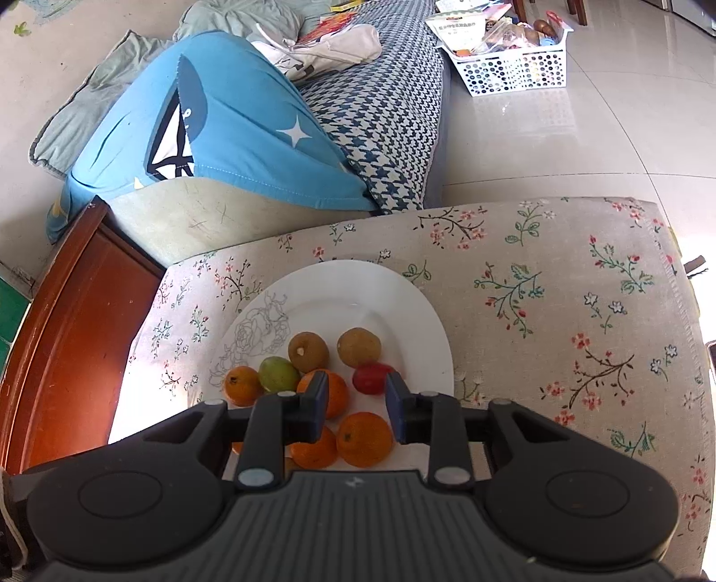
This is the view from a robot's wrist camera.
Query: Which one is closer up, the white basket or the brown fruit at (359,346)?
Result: The brown fruit
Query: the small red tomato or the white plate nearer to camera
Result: The small red tomato
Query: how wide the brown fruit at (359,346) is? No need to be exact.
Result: 3 cm
